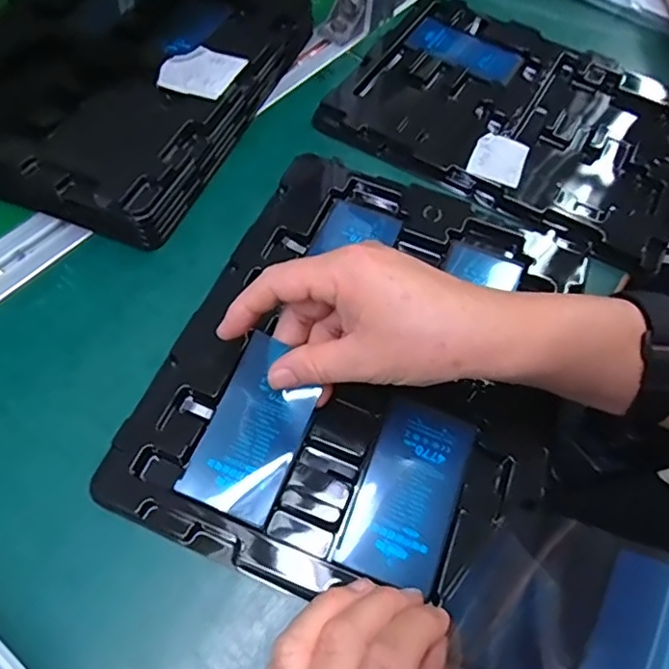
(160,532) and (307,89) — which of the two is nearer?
(160,532)

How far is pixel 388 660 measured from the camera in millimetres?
208

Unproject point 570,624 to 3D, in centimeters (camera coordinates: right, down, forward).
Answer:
(10.9, 13.4, 26.1)

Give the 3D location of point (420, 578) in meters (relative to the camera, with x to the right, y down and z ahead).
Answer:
(0.042, 0.119, 0.273)

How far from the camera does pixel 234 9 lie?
470 millimetres

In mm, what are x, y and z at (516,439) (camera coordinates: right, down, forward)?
(102, 58, 315)

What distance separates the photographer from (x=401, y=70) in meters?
0.467

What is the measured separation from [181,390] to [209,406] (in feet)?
0.058

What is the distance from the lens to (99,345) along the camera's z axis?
1.097 ft

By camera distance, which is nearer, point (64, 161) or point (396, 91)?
point (64, 161)

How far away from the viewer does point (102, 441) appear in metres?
0.305

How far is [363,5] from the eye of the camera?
0.489 meters

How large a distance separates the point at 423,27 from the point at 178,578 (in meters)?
0.487

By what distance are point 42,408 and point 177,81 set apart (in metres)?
0.245

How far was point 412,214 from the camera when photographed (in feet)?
1.282

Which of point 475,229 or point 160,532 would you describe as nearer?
point 160,532

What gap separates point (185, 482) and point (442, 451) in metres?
0.138

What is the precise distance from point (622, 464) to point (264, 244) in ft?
0.798

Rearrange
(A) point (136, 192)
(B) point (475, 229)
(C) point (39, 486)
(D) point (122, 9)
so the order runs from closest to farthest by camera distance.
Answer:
1. (C) point (39, 486)
2. (A) point (136, 192)
3. (B) point (475, 229)
4. (D) point (122, 9)

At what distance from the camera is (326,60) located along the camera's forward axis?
48.4 centimetres

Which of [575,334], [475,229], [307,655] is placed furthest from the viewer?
[475,229]

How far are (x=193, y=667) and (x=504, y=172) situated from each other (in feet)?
1.209

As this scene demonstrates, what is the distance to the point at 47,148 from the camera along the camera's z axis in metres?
0.366
